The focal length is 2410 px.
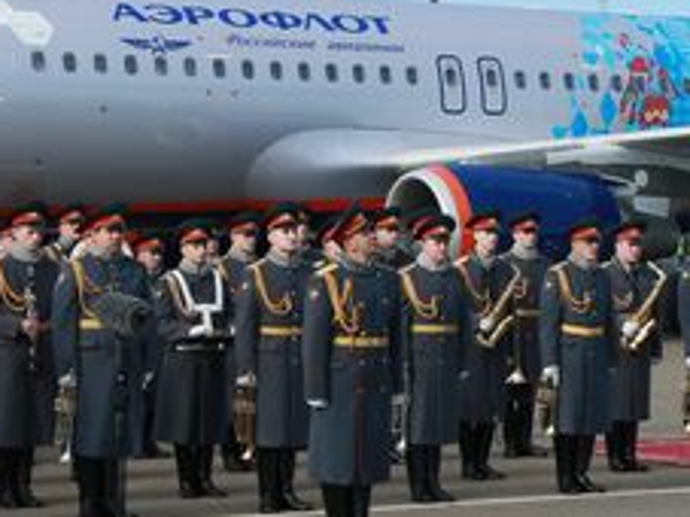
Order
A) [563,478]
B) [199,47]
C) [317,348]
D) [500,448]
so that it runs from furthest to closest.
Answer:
[199,47]
[500,448]
[563,478]
[317,348]

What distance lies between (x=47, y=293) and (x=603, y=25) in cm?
1648

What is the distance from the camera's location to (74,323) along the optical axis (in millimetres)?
13770

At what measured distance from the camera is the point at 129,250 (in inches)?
617

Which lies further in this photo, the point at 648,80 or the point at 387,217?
the point at 648,80

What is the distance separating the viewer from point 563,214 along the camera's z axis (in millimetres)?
25805

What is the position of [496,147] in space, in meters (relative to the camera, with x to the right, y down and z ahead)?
(1.72, -1.25, 27.23)

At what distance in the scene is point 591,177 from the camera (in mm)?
27434

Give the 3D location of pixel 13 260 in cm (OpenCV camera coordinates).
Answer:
(-201, 1, 1490)

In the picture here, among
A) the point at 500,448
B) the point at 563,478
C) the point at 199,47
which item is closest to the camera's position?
the point at 563,478

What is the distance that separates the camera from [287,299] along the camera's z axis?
1361 cm

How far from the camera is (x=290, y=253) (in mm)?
13962

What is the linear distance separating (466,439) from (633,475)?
44.0 inches

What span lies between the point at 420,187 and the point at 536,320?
30.7 feet

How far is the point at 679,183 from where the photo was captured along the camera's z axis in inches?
1120

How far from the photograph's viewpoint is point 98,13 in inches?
992

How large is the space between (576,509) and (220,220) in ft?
43.4

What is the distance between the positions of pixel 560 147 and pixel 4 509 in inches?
549

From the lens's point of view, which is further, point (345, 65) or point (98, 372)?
point (345, 65)

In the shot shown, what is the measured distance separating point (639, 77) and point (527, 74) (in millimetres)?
1939

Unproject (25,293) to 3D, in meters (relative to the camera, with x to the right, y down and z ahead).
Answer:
(-1.92, 0.21, 14.76)

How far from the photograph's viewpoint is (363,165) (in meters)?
26.7

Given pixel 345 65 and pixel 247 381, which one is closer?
pixel 247 381
